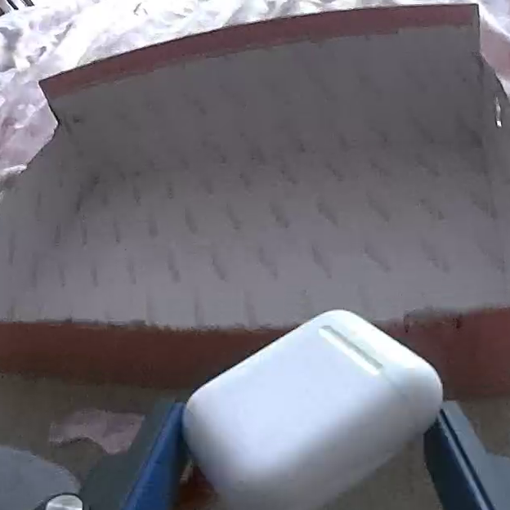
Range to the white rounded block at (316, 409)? 9.9 centimeters
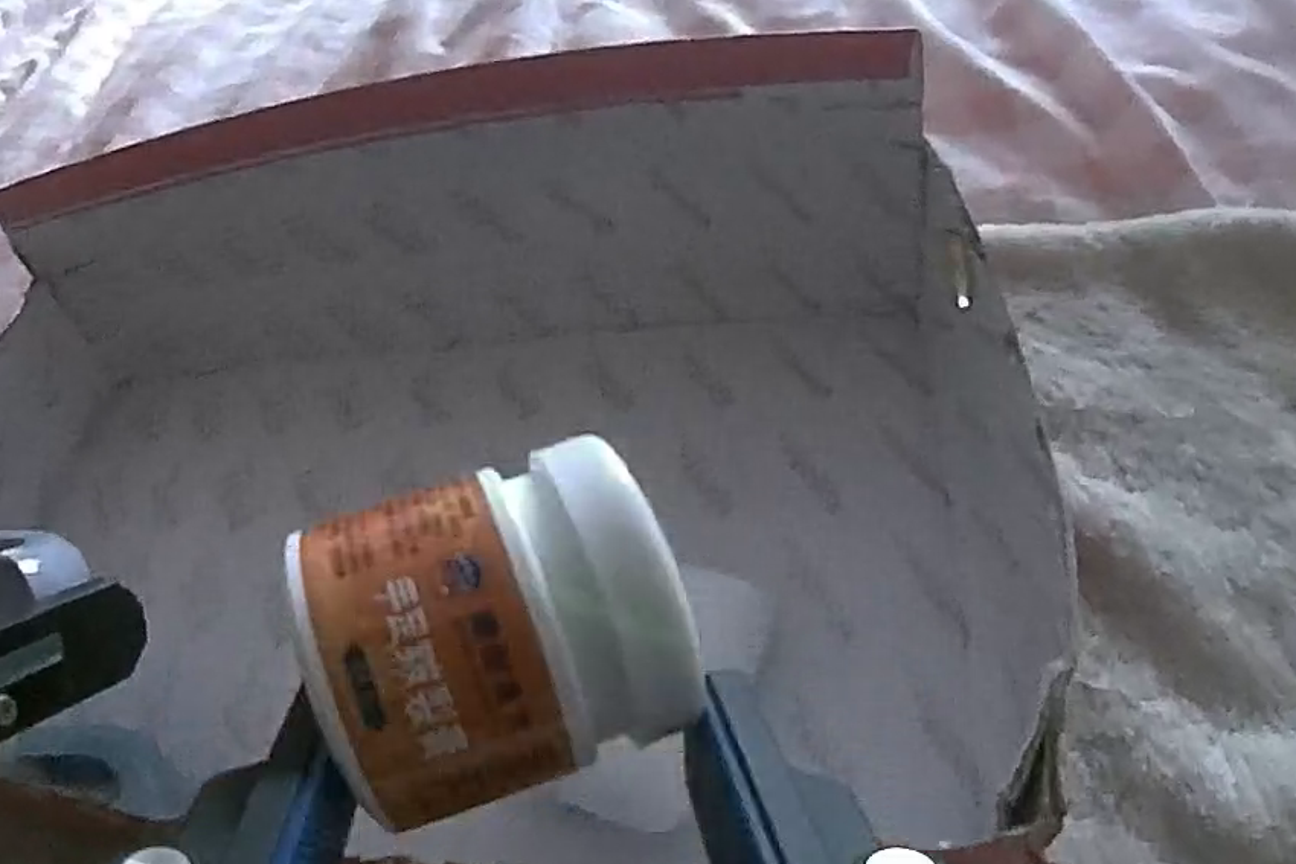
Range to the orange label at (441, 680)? 9.4 centimeters
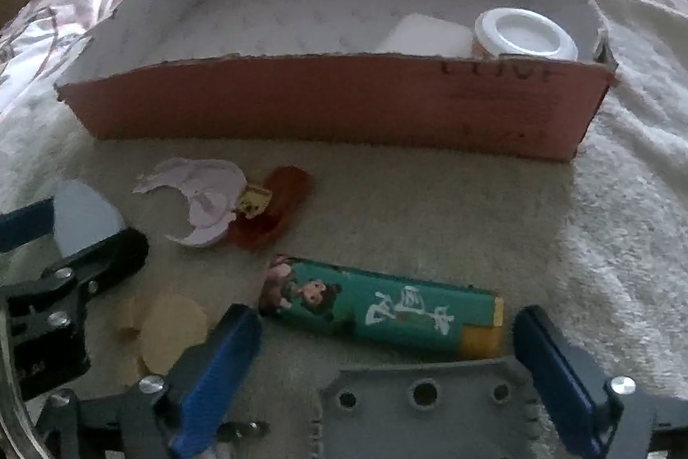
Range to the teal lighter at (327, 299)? 10.9 centimeters
